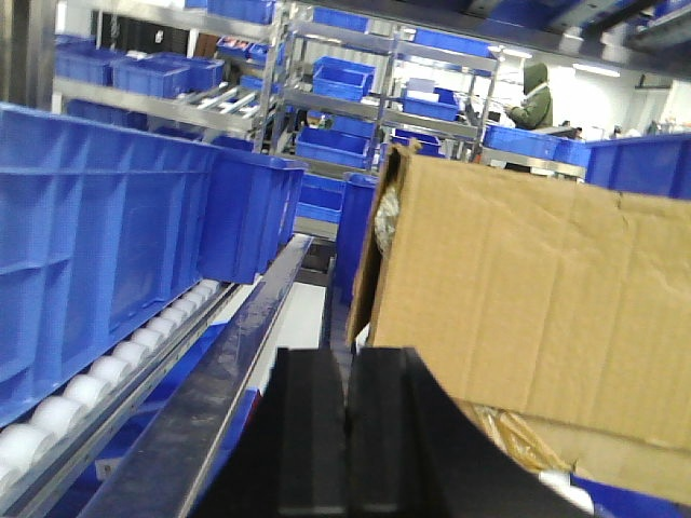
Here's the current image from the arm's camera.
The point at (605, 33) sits 94.1 cm from the camera.
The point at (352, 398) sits 9.6 cm from the camera.
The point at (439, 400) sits 9.1 cm from the camera.
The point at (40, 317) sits 28.9 cm from the camera.
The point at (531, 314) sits 34.5 cm from the camera.
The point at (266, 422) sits 8.8 cm from the camera.
